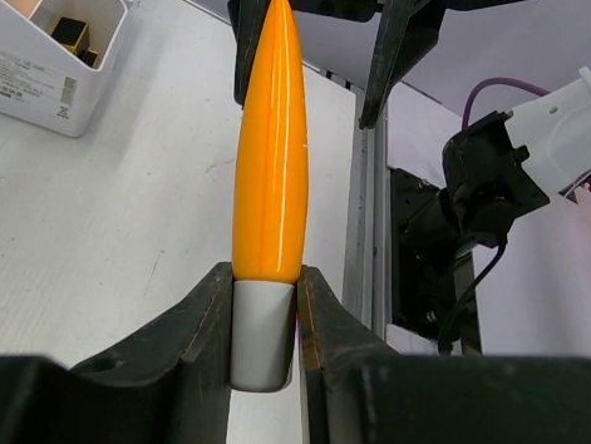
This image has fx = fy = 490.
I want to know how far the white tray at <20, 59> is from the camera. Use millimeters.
324
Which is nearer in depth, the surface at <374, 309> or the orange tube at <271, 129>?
orange tube at <271, 129>
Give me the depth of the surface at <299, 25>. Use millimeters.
632
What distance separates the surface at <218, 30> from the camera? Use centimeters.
56.7
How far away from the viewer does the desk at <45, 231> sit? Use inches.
12.9
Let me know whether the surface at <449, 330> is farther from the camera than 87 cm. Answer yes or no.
no
